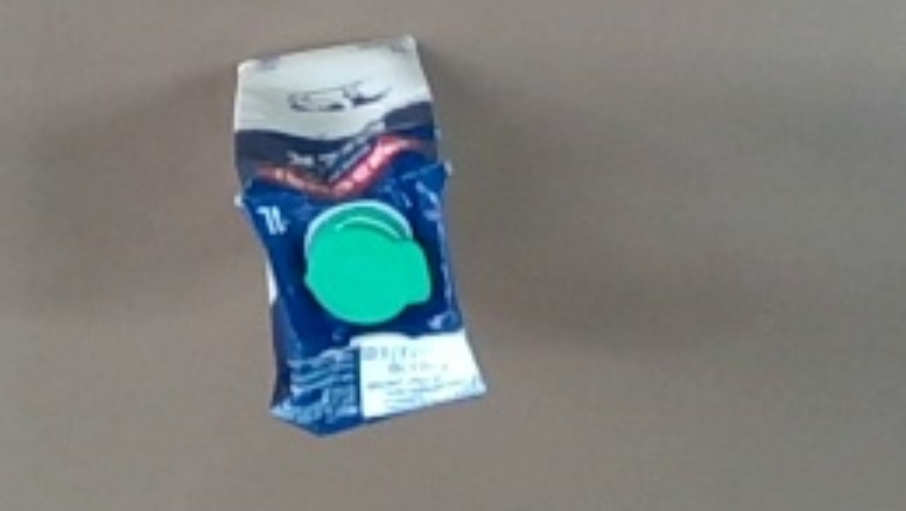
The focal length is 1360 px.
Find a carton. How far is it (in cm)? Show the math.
Pixel: (355, 239)
Edge pixels: (262, 250), (442, 221)
Span in pixels = √((442 − 262)² + (250 − 221)²) = 182 px
Real span ≈ 5.2 cm
Depth = focal length × real span ÷ span in pixels = 1360 × 5.2 ÷ 182 = 38.9 cm
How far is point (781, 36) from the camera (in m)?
0.567
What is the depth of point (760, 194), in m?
0.583
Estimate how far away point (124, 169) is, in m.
0.573
